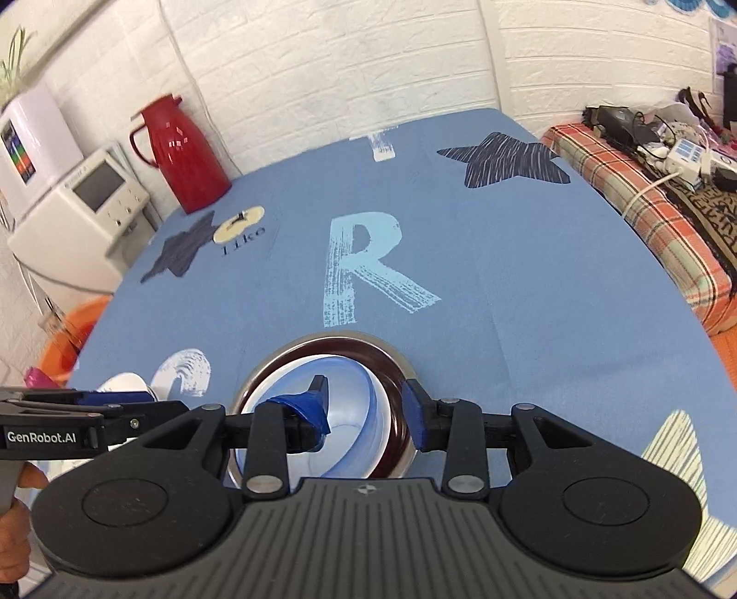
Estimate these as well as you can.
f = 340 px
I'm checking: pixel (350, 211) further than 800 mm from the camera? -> No
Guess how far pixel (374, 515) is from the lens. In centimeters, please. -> 4.8 cm
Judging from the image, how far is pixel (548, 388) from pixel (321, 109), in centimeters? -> 73.5 cm
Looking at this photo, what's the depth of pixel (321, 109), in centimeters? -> 70.0 cm
